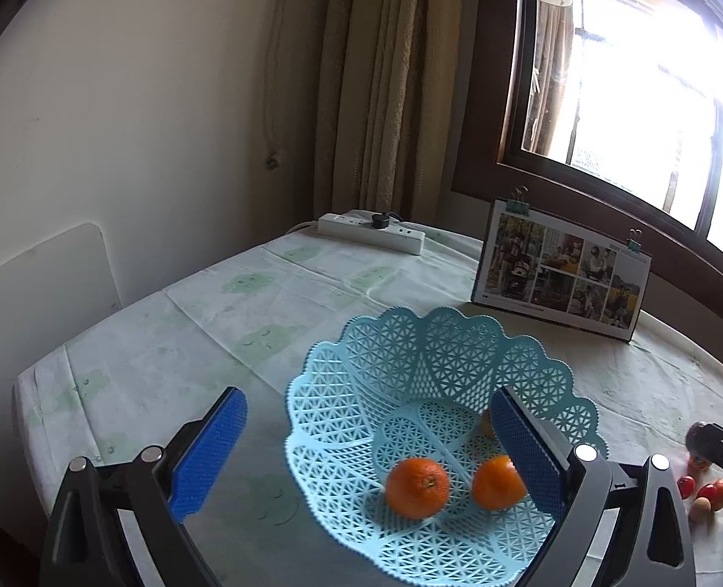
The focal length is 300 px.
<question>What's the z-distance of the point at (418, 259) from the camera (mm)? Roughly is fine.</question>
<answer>485mm or so.</answer>
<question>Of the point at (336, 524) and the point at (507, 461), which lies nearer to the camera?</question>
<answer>Going with the point at (336, 524).</answer>
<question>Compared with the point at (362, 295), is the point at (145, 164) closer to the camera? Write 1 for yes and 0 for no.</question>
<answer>0</answer>
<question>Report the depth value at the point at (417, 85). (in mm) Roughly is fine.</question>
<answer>Close to 636mm.</answer>
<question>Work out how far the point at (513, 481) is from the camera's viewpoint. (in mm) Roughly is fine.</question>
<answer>138mm, roughly.</answer>
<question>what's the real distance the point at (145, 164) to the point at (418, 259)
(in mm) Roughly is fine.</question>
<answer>Estimated: 577mm.</answer>
